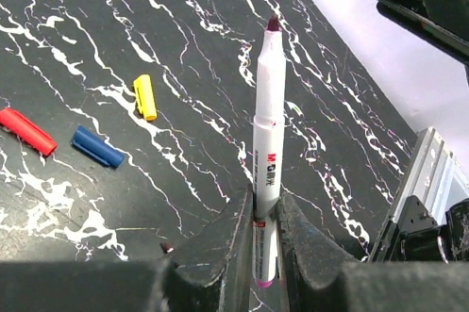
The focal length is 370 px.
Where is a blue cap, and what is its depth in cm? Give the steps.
Position in the image: (85, 141)
Opposite edges: (74, 134), (120, 164)
Apparent size = sqrt((120 - 74)**2 + (164 - 134)**2) = 55 px
Actual size ~ 4.0 cm
Distance from the camera = focal length * actual size / apparent size = 370 * 4.0 / 55 = 26.9 cm
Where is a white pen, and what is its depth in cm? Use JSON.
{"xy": [268, 123], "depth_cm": 11.5}
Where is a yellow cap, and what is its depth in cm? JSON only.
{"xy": [142, 85], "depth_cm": 33.2}
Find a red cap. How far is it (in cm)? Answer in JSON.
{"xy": [9, 118], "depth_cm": 25.5}
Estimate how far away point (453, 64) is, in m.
0.598
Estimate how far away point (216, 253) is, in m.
0.087
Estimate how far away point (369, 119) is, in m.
0.568
